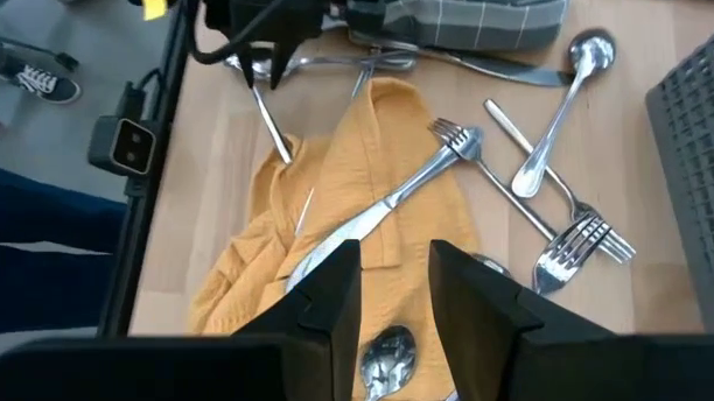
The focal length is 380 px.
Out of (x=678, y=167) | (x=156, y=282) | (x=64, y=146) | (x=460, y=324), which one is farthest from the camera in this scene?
(x=64, y=146)

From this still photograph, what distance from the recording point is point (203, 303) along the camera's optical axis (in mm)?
312

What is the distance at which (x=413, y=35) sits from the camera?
1.128 feet

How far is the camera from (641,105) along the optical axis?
32.4cm

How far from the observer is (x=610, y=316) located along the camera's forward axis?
0.962 feet

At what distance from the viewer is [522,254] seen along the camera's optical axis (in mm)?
313

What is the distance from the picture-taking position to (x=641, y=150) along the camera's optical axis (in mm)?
316

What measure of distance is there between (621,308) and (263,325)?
32.7 centimetres

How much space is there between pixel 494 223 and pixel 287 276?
0.18 m

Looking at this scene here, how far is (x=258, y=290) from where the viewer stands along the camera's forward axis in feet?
0.97

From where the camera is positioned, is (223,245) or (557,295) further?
(223,245)

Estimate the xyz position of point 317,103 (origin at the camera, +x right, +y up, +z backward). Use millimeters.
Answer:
(-38, 96, -372)

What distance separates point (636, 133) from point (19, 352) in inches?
15.75

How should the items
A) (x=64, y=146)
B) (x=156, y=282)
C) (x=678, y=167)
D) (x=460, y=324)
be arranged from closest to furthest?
(x=460, y=324)
(x=678, y=167)
(x=156, y=282)
(x=64, y=146)

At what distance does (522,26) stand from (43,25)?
1.89 metres

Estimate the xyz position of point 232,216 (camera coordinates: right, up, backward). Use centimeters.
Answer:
(-11.7, -1.5, -35.9)

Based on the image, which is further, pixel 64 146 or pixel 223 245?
pixel 64 146

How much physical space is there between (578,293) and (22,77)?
6.156 ft

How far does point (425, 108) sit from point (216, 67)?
227 millimetres

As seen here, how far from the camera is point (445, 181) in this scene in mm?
326

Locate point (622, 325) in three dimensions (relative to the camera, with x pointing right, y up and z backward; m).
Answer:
(0.206, -0.097, -0.291)

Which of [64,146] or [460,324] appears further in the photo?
[64,146]

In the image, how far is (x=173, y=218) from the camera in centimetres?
36.9
